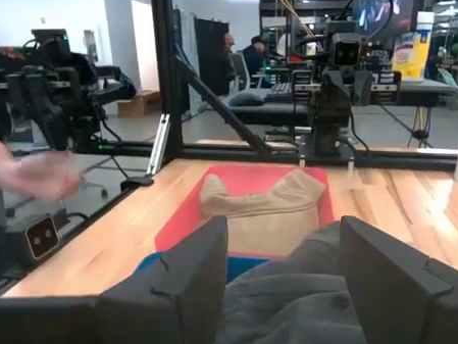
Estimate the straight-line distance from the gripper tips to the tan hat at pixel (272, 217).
The gap from the gripper tips to the tan hat at pixel (272, 217) is around 0.279m.
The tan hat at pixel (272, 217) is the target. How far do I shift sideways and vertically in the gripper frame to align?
The sideways and vertical offset from the gripper's axis to the tan hat at pixel (272, 217) is 0.010m to the right and 0.129m down.
